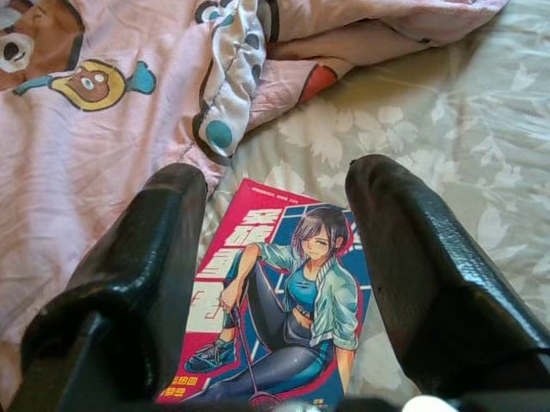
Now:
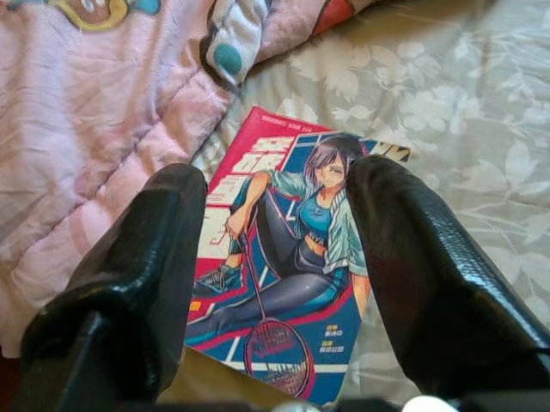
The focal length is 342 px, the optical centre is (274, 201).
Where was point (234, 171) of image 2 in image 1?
[226, 244]
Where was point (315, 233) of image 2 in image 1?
[302, 305]
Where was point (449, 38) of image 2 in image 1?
[426, 100]
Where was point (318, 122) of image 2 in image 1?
[305, 190]
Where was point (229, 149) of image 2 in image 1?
[221, 221]
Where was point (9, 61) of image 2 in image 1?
[17, 148]
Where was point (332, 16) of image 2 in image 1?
[316, 85]
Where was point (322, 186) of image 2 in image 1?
[308, 258]
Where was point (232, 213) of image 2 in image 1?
[225, 286]
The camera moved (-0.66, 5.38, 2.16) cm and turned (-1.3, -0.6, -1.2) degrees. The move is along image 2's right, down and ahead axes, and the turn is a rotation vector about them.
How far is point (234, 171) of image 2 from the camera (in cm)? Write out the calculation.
In image 1: (226, 244)
Lens distortion: small
Without the rotation = (226, 244) rotated by (1.3, 0.6, 1.2) degrees = (229, 235)
Disparity in y = 235 - 171 = 64 px
Pixels from centre = 235 - 201 = 34 px
Depth = (focal length * move down - pixels from centre * move ahead) / disparity = (342 * 5.38 - 34 * 2.16) / 64 = (1839.96 - 73.44) / 64 = 1766.52 / 64 = 27.6 cm
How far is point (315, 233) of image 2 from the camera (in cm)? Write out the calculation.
In image 1: (302, 305)
Lens distortion: small
Without the rotation = (302, 305) rotated by (1.3, 0.6, 1.2) degrees = (303, 297)
Disparity in y = 297 - 233 = 64 px
Pixels from centre = 297 - 201 = 96 px
Depth = (focal length * move down - pixels from centre * move ahead) / disparity = (342 * 5.38 - 96 * 2.16) / 64 = (1839.96 - 207.36) / 64 = 1632.6 / 64 = 25.5 cm
